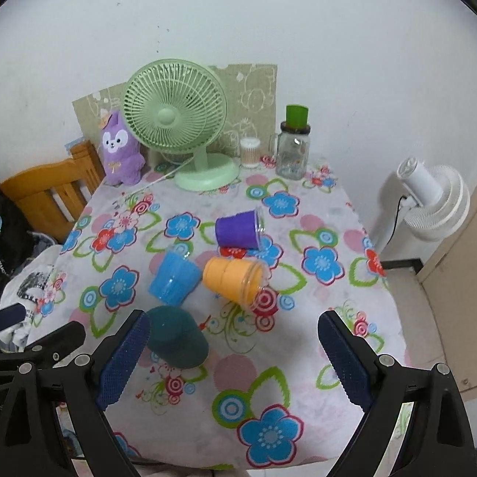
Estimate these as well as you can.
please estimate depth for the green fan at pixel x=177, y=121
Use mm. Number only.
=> 365
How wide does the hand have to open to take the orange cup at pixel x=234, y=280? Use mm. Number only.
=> 64
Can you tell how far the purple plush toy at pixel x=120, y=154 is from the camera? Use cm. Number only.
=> 52.5
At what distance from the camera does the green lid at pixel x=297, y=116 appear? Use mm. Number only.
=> 433
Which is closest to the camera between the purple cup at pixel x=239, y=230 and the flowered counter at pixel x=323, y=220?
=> purple cup
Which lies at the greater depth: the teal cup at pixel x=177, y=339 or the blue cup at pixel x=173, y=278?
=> blue cup
